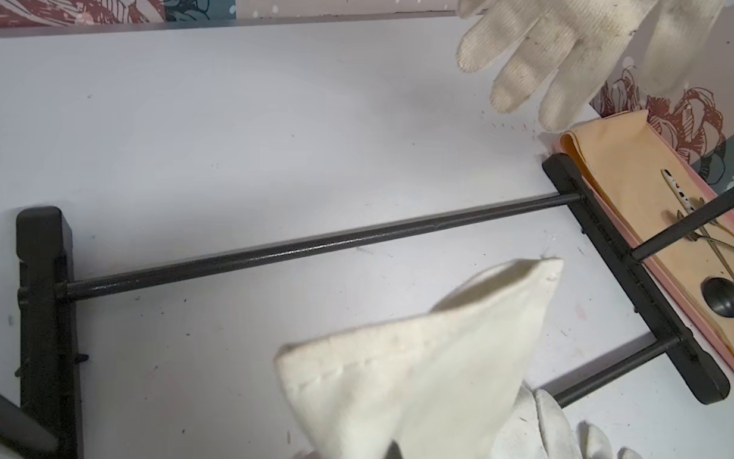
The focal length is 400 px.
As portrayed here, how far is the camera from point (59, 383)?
239 millimetres

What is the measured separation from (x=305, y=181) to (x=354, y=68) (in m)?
0.200

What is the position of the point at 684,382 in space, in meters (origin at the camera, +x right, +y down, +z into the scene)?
(0.347, 0.157, 0.442)

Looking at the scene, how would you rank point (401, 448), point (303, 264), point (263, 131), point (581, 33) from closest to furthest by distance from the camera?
point (401, 448) → point (581, 33) → point (303, 264) → point (263, 131)

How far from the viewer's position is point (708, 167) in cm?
65.6

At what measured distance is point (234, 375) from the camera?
0.961 ft

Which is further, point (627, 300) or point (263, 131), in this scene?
point (627, 300)

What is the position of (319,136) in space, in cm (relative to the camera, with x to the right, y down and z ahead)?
(-5.3, -9.6, 44.6)

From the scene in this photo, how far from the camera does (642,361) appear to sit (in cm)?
41.5

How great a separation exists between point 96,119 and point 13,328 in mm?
185

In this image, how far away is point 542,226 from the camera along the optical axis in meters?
0.495

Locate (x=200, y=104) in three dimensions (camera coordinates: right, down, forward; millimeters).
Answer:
(-171, -120, 411)

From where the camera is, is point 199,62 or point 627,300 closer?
point 199,62

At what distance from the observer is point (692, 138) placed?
663 millimetres

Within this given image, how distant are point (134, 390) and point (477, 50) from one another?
35.6 centimetres

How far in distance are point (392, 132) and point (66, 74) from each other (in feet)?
1.097

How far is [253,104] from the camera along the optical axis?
43.6 cm

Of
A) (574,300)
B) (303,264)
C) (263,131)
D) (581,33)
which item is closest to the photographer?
(581,33)

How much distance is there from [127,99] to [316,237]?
0.730ft

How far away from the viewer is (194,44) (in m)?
0.452

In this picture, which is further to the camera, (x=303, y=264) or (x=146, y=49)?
(x=146, y=49)

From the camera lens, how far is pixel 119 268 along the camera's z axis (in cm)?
30.3

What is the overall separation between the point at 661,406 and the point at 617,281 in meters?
0.136
